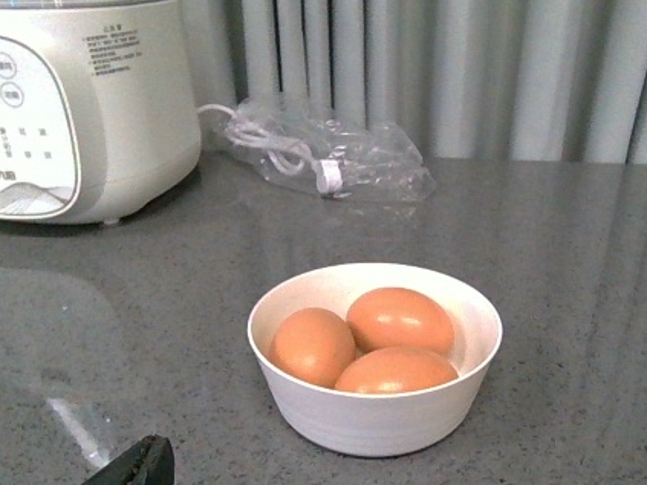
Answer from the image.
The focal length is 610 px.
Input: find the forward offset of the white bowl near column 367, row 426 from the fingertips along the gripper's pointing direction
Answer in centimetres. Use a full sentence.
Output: To be level with the white bowl near column 367, row 426, the gripper must still advance 12.0 cm.
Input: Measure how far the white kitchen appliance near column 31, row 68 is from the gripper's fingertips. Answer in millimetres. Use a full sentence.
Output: The separation between the fingertips and the white kitchen appliance near column 31, row 68 measures 429 mm.
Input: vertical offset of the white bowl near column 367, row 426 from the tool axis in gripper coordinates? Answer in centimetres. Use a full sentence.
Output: In the tool frame, the vertical correction needed to align with the white bowl near column 367, row 426 is 9.4 cm down.
